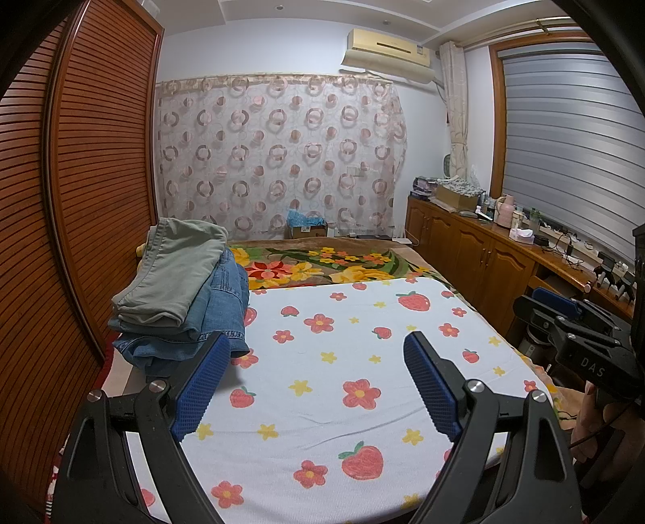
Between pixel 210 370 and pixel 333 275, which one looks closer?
pixel 210 370

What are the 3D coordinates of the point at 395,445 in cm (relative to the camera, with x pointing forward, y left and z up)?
(22.8, -8.9, -19.8)

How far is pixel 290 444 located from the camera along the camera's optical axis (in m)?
0.23

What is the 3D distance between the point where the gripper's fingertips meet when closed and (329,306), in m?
0.35

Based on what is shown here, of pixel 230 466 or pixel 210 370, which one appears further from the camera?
pixel 230 466

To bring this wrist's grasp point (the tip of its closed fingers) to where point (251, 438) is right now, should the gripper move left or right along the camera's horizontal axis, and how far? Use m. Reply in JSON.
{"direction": "left", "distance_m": 0.074}

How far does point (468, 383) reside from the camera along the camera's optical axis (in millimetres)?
67

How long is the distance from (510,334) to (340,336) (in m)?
1.39

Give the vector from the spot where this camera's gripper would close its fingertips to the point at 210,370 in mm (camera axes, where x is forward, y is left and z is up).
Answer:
(-45, 41, -3)

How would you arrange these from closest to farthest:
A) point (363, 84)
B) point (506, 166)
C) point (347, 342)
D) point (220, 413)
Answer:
point (220, 413) → point (347, 342) → point (506, 166) → point (363, 84)

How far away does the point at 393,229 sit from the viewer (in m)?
2.32

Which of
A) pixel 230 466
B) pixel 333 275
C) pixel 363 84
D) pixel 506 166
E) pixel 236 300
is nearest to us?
pixel 230 466

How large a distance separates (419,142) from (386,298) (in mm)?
2145

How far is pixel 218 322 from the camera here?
29.7cm

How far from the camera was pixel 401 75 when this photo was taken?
1.66 m

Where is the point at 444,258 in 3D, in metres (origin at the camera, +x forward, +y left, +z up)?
(1.780, -0.995, 0.108)

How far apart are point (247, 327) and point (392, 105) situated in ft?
7.52

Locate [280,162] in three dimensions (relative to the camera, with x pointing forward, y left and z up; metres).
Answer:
(1.978, 0.313, 0.937)

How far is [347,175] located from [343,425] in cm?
211.9

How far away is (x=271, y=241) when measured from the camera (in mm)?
1513

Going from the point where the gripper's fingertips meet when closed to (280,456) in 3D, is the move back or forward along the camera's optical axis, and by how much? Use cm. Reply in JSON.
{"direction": "forward", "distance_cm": 8.4}

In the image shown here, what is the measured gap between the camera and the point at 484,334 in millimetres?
401

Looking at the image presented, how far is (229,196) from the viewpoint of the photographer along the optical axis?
203.6 cm

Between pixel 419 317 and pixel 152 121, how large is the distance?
1461 mm

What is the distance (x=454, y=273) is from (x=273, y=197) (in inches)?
63.45

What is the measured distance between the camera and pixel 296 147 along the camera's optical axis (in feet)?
6.37

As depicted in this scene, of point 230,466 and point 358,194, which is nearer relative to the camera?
point 230,466
